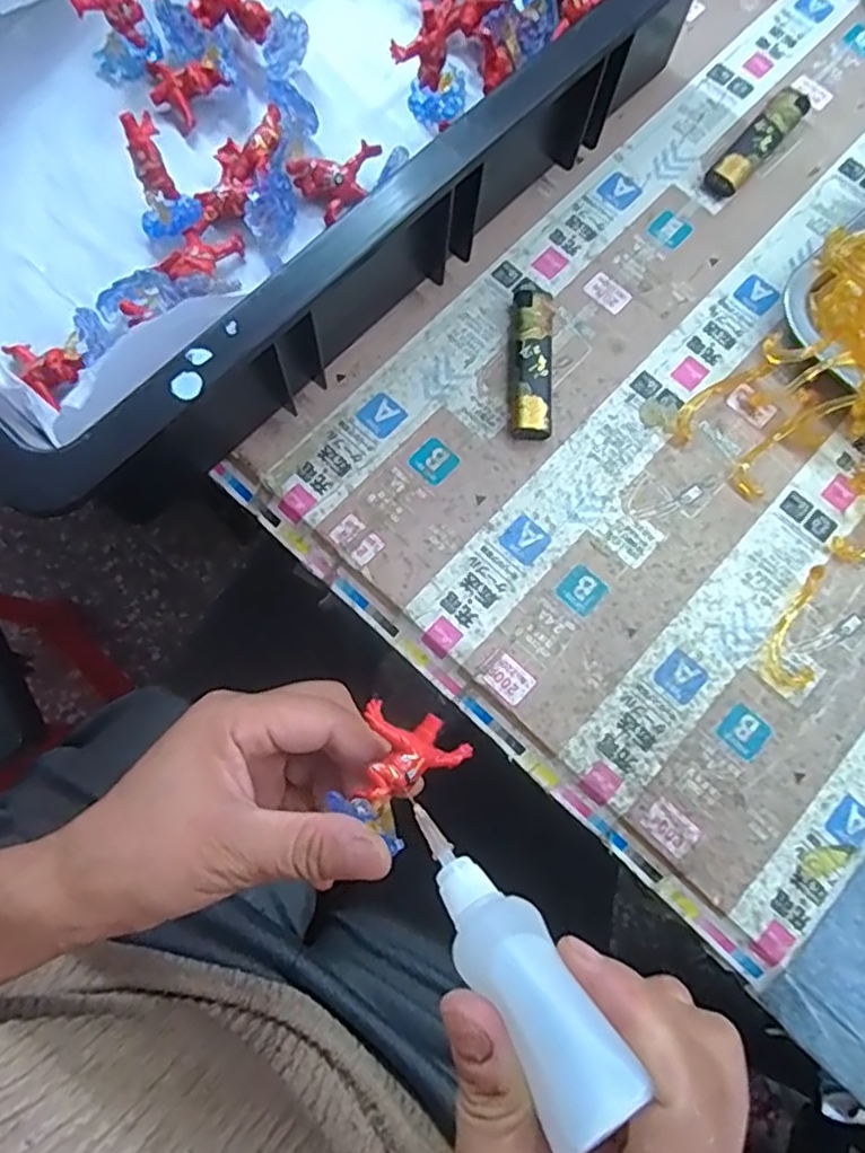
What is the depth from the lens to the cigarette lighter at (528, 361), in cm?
35.7
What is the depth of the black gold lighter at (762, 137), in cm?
39.8
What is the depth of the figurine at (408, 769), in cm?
27.0
